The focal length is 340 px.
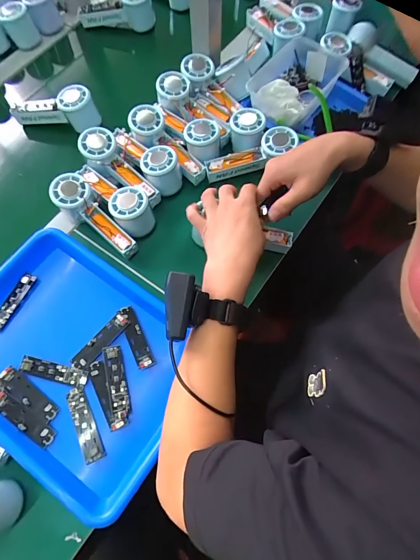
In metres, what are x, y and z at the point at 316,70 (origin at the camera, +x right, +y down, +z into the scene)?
(0.193, -0.380, 0.610)

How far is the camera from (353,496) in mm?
184

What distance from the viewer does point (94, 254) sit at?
1.642 ft

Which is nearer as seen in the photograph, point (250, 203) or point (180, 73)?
point (250, 203)

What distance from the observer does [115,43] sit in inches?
28.70

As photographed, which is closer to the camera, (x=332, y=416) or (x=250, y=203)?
(x=332, y=416)

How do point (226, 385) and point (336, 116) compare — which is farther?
point (336, 116)

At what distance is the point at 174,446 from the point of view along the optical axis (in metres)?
0.319

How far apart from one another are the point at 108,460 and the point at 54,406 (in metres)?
0.099

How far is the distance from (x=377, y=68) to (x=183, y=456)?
70.7cm

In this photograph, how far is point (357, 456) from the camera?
20.4 cm

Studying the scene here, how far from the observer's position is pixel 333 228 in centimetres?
60.5

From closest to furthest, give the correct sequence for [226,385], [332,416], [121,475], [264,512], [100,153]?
1. [264,512]
2. [332,416]
3. [226,385]
4. [121,475]
5. [100,153]

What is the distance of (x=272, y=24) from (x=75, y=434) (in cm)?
74.1

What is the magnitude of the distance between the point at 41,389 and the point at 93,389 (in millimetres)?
68

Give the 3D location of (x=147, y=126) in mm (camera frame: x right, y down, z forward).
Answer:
(-100, -245, 534)

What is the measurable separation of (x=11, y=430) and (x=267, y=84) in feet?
2.139

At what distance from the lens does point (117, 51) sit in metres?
0.748

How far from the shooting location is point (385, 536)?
6.21 inches

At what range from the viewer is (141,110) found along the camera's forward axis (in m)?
0.542

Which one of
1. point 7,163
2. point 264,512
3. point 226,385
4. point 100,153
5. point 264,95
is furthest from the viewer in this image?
point 7,163

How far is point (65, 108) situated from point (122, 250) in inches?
11.33

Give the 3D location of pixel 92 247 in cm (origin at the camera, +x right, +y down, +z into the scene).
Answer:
(-18.5, -5.2, 52.6)
